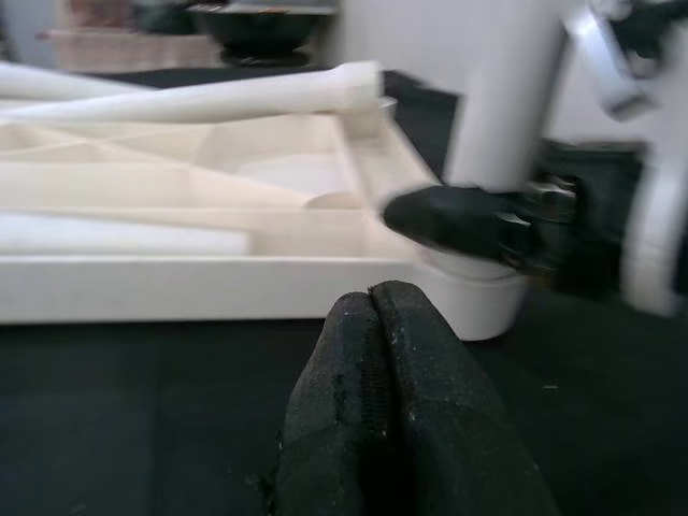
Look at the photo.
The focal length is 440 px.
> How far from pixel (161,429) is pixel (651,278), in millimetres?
approx. 185 mm
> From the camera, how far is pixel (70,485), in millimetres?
approx. 151 mm
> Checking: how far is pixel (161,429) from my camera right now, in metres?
approx. 0.172 m
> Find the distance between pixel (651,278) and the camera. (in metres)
approx. 0.139 m
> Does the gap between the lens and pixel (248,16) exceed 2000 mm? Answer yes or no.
no
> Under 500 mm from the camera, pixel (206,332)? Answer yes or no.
yes
